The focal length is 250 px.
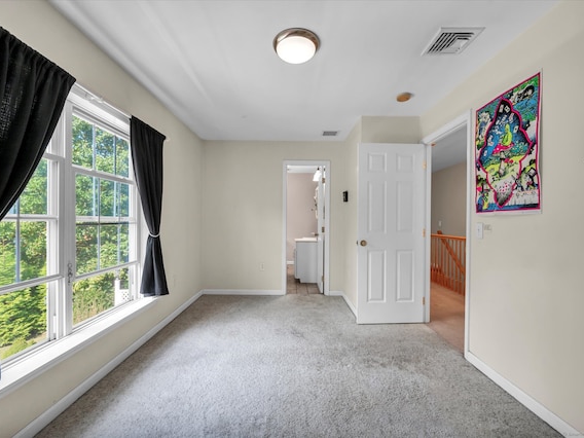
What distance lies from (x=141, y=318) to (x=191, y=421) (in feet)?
4.10

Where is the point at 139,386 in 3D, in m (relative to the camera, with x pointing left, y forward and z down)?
(1.13, 1.80, 1.23)

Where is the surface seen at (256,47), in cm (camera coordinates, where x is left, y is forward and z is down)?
(26, 182, -126)

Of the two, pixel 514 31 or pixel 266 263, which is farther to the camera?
pixel 266 263

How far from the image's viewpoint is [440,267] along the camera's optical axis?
15.8ft

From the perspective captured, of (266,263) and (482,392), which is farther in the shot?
(266,263)

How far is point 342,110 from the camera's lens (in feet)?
9.52

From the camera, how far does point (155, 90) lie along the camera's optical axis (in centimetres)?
246

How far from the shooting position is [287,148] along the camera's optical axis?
13.2 ft

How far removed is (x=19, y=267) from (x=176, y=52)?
5.81 ft

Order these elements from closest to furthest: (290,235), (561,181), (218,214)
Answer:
(561,181) → (218,214) → (290,235)

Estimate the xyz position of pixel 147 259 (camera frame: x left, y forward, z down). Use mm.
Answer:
(1458, 2465, 410)

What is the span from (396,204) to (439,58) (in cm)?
148

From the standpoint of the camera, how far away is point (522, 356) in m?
1.70

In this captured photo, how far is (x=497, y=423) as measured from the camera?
1.54 meters

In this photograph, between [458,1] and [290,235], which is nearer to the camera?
[458,1]

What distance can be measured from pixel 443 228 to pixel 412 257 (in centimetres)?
394

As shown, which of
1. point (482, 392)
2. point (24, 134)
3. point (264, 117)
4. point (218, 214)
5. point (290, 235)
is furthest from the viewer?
point (290, 235)

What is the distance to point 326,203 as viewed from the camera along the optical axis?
4.04 m

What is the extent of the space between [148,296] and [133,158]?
1.39 meters

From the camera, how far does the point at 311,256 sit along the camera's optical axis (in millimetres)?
4841

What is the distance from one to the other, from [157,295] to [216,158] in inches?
93.0

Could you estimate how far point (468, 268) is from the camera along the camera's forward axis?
225cm
